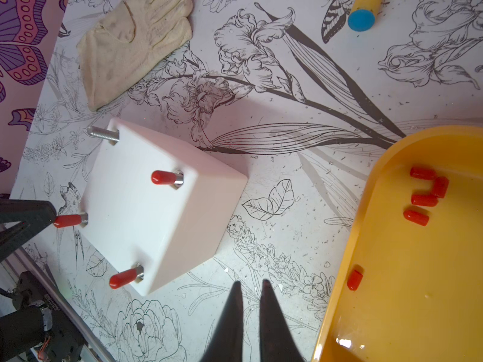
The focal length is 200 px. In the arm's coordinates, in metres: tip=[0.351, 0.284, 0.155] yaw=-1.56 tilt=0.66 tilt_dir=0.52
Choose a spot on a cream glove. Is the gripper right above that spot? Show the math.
Cream glove: at (145, 28)
Going straight down, the gripper lands at: (296, 239)
Offset right in the image ≈ -0.224 m
Offset up in the image ≈ 0.289 m
Image right, in the arm's axes = (cos(yaw), sin(yaw)) = (cos(-1.56), sin(-1.56)) = (0.011, -1.000)
Image up, in the arm's axes = (-sin(yaw), cos(yaw)) = (1.000, 0.011)
Move = offset right · image right + offset up · image up = -0.224 · (0.011, -1.000) + 0.289 · (1.000, 0.011) = (0.287, 0.227) m
Target = tip + move = (0.351, 0.284) + (0.287, 0.227) = (0.638, 0.511) m
Distance to move = √(0.287² + 0.227²) = 0.366 m
Lined up (within 0.02 m)? 0.366 ≥ 0.02, so no
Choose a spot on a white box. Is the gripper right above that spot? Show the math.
White box: at (159, 227)
Going straight down, the gripper lands at: (296, 239)
Offset right in the image ≈ -0.089 m
Offset up in the image ≈ 0.021 m
Image right, in the arm's axes = (cos(yaw), sin(yaw)) = (cos(-1.56), sin(-1.56)) = (0.011, -1.000)
Image up, in the arm's axes = (-sin(yaw), cos(yaw)) = (1.000, 0.011)
Move = offset right · image right + offset up · image up = -0.089 · (0.011, -1.000) + 0.021 · (1.000, 0.011) = (0.020, 0.089) m
Target = tip + move = (0.351, 0.284) + (0.020, 0.089) = (0.371, 0.373) m
Distance to move = √(0.020² + 0.089²) = 0.091 m
Lined up (within 0.02 m)? 0.091 ≥ 0.02, so no
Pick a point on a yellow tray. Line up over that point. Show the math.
Yellow tray: at (447, 299)
Going straight down, the gripper lands at: (296, 239)
Offset right in the image ≈ 0.130 m
Offset up in the image ≈ -0.039 m
Image right, in the arm's axes = (cos(yaw), sin(yaw)) = (cos(-1.56), sin(-1.56)) = (0.011, -1.000)
Image up, in the arm's axes = (-sin(yaw), cos(yaw)) = (1.000, 0.011)
Move = offset right · image right + offset up · image up = 0.130 · (0.011, -1.000) + (-0.039) · (1.000, 0.011) = (-0.038, -0.130) m
Target = tip + move = (0.351, 0.284) + (-0.038, -0.130) = (0.313, 0.154) m
Distance to move = √((-0.038)² + (-0.130)²) = 0.135 m
Already lined up (within 0.02 m)? 0.135 ≥ 0.02, so no
